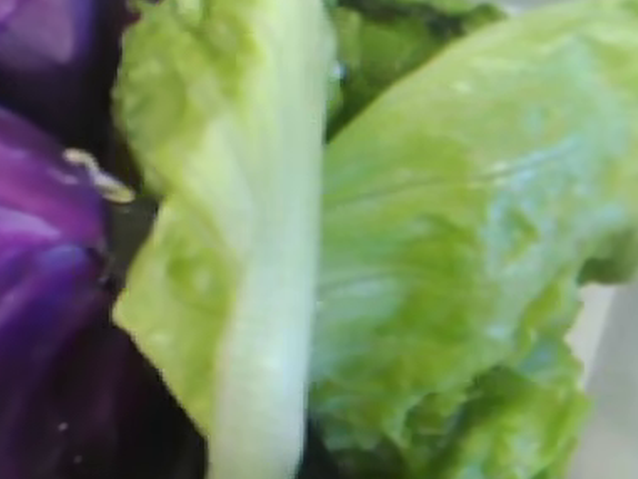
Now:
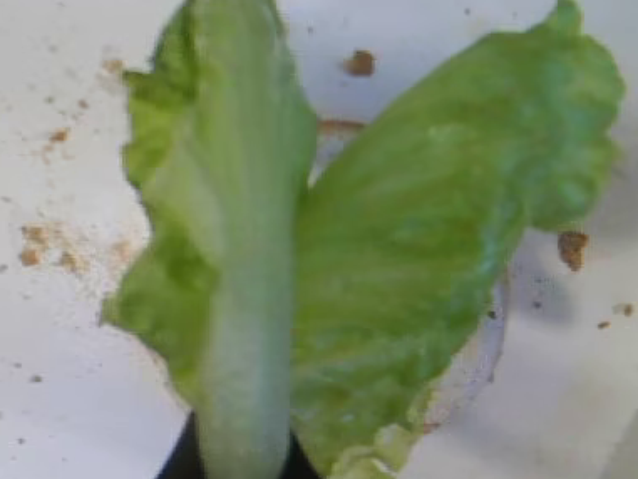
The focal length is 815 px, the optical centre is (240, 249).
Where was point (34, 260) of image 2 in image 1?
out of view
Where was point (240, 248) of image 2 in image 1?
moved
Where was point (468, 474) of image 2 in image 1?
out of view
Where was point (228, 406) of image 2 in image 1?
moved
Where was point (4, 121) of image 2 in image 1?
out of view
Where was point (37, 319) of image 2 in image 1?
out of view
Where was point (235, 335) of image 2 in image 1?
moved
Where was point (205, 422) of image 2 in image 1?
moved
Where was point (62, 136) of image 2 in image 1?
out of view
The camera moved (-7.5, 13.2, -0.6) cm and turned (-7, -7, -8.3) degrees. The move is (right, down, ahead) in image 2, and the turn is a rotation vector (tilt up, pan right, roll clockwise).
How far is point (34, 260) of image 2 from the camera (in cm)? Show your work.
Same point in image 1: out of view, so can't triangulate
Estimated depth ≈ 22.1 cm
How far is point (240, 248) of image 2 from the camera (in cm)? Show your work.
Same point in image 1: it moved, so can't triangulate
Estimated depth ≈ 9.2 cm
